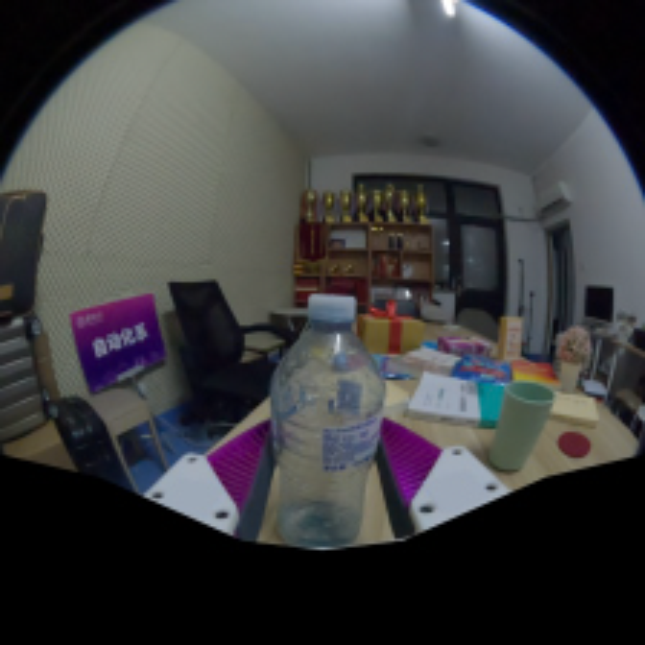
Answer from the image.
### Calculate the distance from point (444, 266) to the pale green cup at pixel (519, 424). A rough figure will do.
Roughly 12ft

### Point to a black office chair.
(208, 341)

